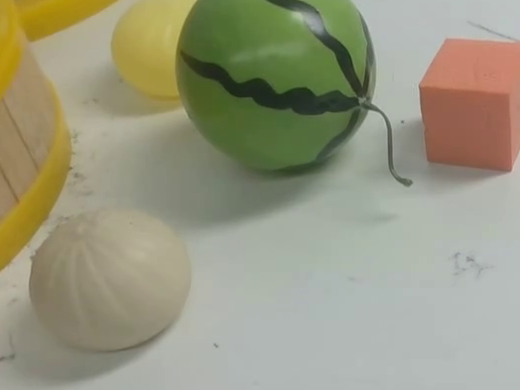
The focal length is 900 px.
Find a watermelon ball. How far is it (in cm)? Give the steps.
Pixel: (275, 51)
Endpoints: (189, 114), (374, 63)
Size in pixels = sqrt((374 - 189)**2 + (114 - 63)**2) = 192 px
Physical size ~ 7.2 cm
Distance = focal length * physical size / size in pixels = 900 * 7.2 / 192 = 33.8 cm
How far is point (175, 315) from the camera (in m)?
0.31
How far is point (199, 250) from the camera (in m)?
0.34
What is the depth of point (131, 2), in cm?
49.4
